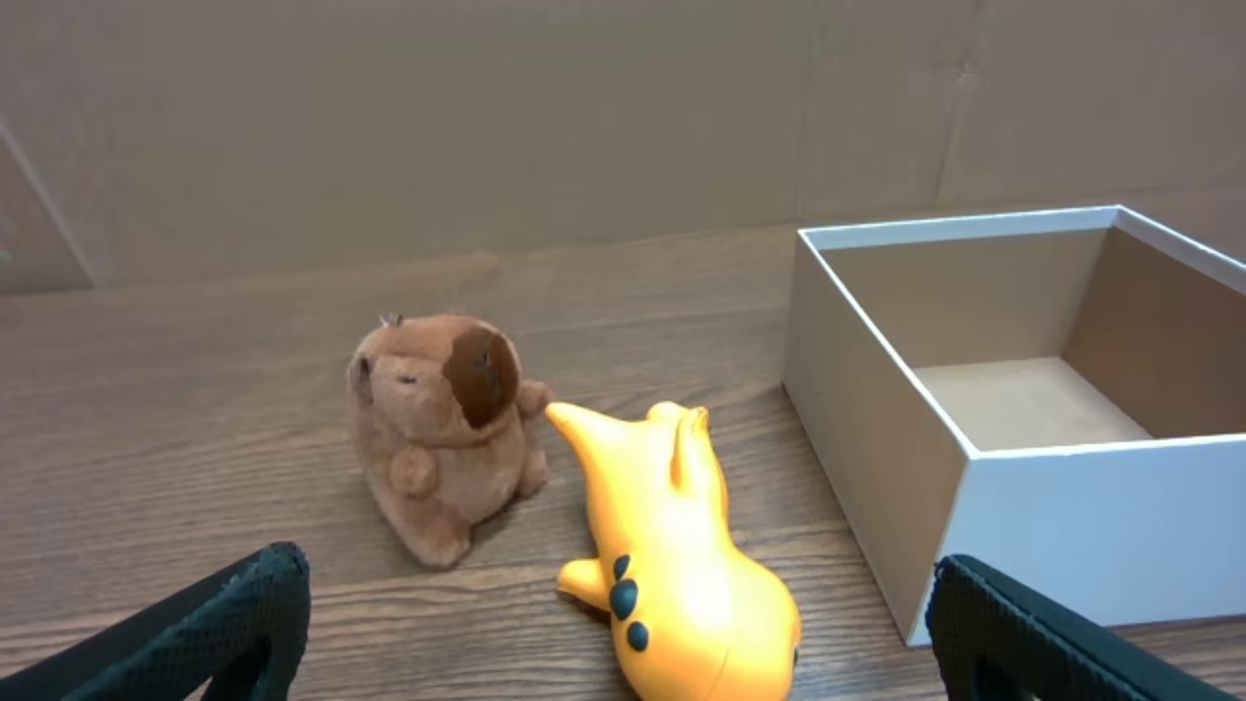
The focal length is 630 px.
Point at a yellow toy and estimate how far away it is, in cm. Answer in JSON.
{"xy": [680, 573], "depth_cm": 21.2}
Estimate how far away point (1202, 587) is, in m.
0.236
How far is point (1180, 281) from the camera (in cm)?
31.5
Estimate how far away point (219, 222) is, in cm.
56.1
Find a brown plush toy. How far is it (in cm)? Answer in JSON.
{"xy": [448, 429], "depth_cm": 26.2}
